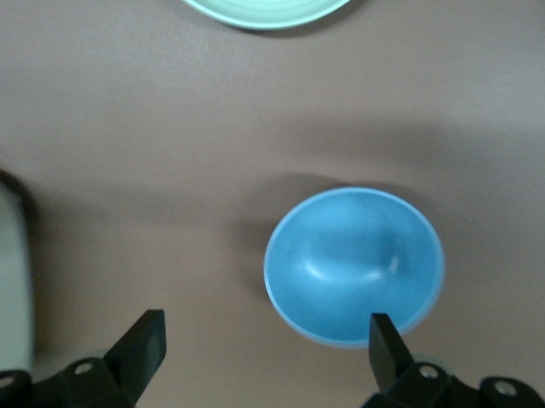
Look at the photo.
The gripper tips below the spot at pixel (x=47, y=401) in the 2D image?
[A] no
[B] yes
A
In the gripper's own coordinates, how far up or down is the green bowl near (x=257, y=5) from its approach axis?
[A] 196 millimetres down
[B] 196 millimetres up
B
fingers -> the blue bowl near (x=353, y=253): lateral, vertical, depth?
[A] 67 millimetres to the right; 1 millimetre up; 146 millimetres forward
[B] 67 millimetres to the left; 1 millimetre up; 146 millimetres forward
A
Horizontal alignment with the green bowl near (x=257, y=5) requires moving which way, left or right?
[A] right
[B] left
B
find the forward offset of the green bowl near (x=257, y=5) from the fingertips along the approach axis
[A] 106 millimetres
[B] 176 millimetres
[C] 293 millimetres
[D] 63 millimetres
A
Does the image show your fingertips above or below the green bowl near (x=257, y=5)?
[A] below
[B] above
A
